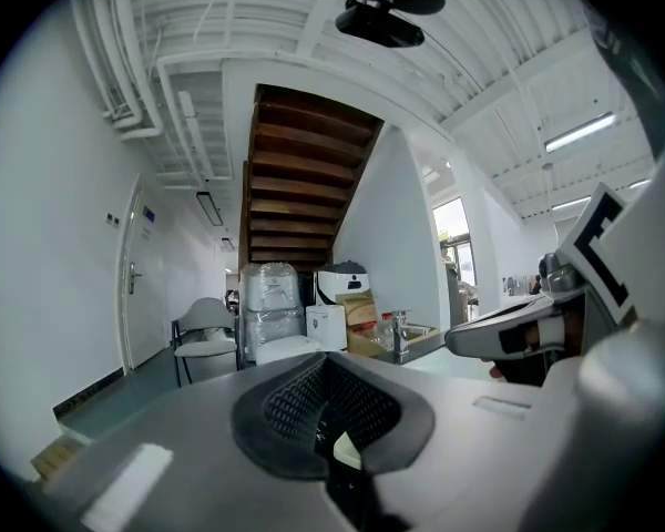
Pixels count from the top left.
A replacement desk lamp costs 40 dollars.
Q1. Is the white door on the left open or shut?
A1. Shut

Q2. Depth-wise, how much farther is the point at (x=477, y=248) than the point at (x=398, y=360), in metres?
A2. Approximately 1.01 m.

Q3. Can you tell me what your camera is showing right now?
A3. It shows black gripper jaws in front of a white-walled room with the underside of a wooden staircase, a grey chair, a door on the left, and some wrapped items and boxes near a tap.

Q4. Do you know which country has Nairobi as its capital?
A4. Nairobi is the capital of Kenya.

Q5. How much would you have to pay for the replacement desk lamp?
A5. 40 dollars

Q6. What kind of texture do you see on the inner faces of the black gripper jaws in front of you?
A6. A mesh-like grid

